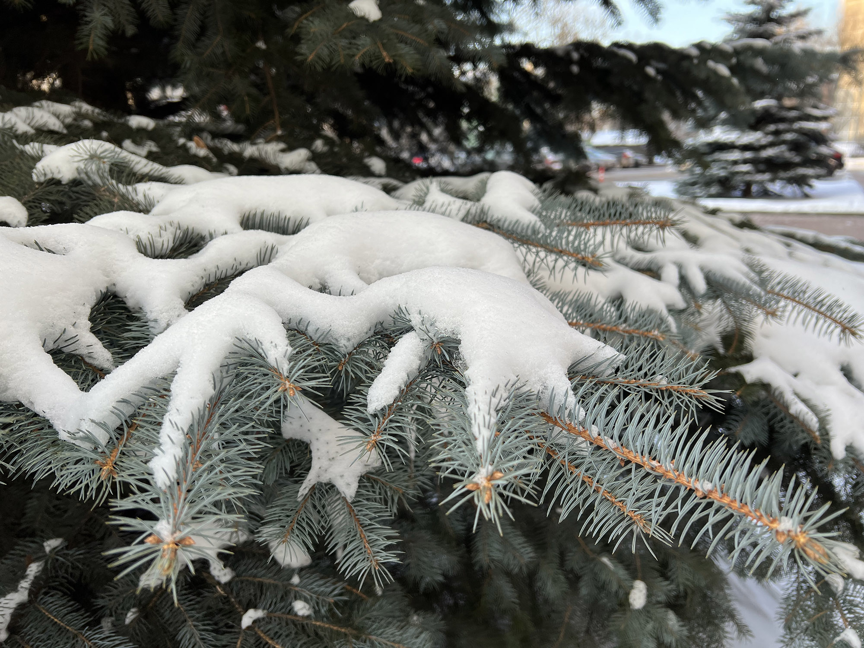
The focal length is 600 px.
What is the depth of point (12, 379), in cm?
40.0
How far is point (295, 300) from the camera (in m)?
0.448
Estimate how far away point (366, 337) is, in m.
0.462
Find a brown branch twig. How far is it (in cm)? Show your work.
Pixel: (695, 486)
Opposite edges: (542, 414), (827, 556)
Size in pixels = √((827 − 542)² + (556 − 414)²) = 318 px
True size ≈ 17.0 cm
Depth = focal length × true size ÷ size in pixels = 600 × 17.0 ÷ 318 = 32.1 cm
